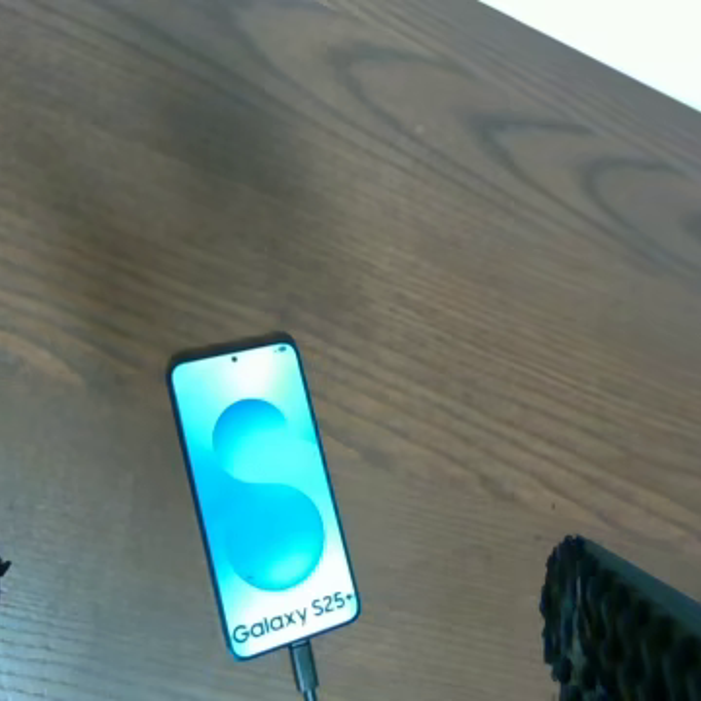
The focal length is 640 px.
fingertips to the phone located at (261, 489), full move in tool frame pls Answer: 0.4 centimeters left, 14.2 centimeters down, 19.9 centimeters forward
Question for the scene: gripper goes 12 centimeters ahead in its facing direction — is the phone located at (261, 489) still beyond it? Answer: yes
